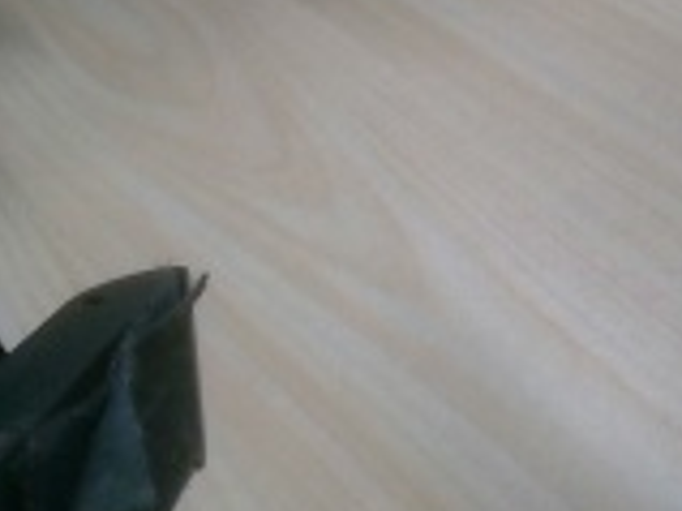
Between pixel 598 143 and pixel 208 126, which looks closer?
pixel 598 143

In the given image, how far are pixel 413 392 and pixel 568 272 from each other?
33 millimetres

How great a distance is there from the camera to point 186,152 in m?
0.202

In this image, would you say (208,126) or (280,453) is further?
(208,126)

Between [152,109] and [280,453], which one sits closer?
[280,453]

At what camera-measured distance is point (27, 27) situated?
249 mm

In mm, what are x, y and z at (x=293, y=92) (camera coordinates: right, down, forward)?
(-9, -35, 203)

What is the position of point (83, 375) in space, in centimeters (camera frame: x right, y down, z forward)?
(-2.0, 1.0, 7.8)

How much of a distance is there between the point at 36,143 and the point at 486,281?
115mm

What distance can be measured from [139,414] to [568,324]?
83 millimetres

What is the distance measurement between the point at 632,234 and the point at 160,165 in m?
0.101

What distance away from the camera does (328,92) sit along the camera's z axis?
199mm

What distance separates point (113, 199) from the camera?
20.1 cm

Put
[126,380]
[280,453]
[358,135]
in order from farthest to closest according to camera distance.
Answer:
[358,135]
[280,453]
[126,380]

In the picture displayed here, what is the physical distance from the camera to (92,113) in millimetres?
220

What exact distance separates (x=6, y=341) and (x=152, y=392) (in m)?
0.108

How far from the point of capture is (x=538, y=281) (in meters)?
0.155

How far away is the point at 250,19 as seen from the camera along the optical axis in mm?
222

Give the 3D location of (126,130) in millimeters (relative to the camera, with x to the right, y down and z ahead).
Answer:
(-46, -27, 213)

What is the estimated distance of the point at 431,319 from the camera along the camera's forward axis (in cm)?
15.8

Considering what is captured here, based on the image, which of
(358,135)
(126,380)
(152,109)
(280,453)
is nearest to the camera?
(126,380)

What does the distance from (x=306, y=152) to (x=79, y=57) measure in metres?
0.075

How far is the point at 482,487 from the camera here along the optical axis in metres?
0.138
